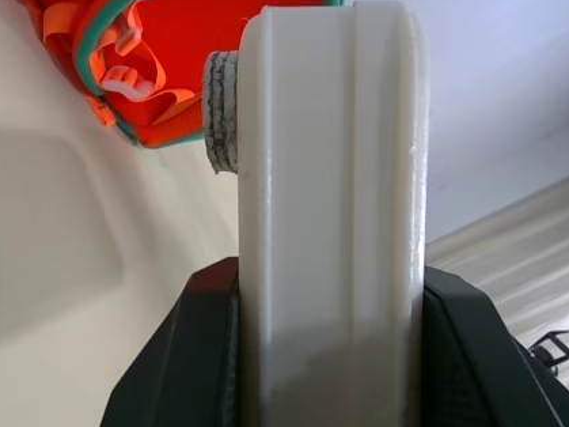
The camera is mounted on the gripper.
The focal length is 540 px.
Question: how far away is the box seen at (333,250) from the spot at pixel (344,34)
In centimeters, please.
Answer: 3.2 centimeters

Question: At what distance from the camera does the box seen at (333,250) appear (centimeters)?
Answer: 7.4 centimeters

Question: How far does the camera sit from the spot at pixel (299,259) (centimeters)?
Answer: 7.4 centimeters

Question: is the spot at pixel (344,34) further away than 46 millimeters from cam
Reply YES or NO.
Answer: YES

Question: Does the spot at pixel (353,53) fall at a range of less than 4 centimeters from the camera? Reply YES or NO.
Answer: NO

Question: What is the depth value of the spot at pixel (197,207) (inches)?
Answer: 16.2 inches

